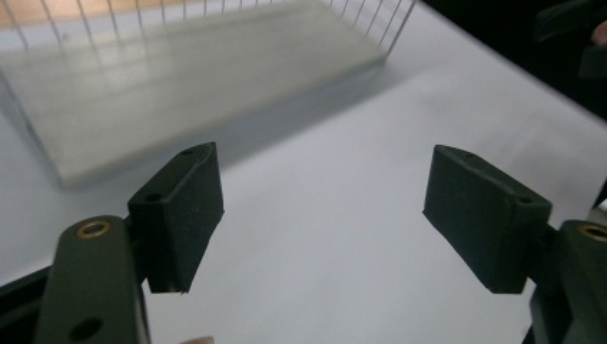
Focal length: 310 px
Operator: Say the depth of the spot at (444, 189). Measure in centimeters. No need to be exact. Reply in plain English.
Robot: In camera coordinates, the spot at (444, 189) has a depth of 10 cm.
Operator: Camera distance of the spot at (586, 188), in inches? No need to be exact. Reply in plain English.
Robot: From the lens, the spot at (586, 188) is about 15 in away.
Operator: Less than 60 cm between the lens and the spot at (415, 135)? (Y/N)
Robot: Y
